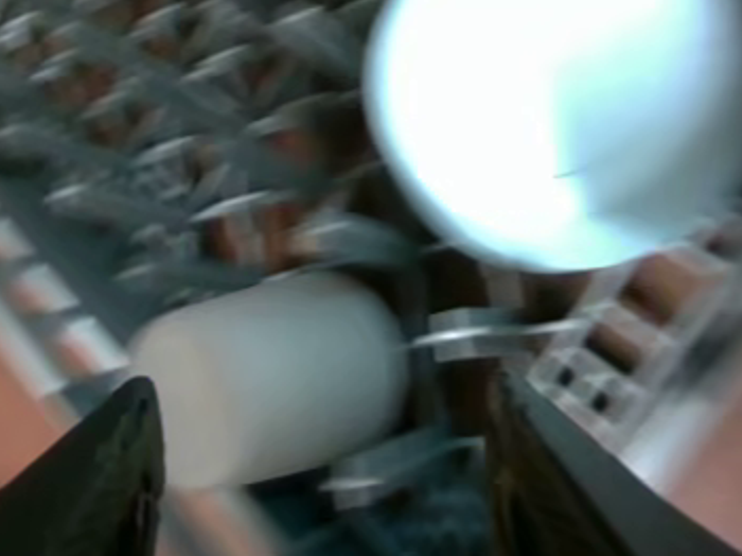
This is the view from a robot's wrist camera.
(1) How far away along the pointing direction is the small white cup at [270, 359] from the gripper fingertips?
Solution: Close to 10.5 cm.
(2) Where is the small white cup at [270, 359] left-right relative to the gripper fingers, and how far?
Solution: 1.3 cm left to line up with the small white cup at [270, 359].
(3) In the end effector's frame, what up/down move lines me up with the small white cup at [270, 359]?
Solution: For the arm to point straight at the small white cup at [270, 359], its up/down shift in the gripper's own frame is 7.2 cm down.
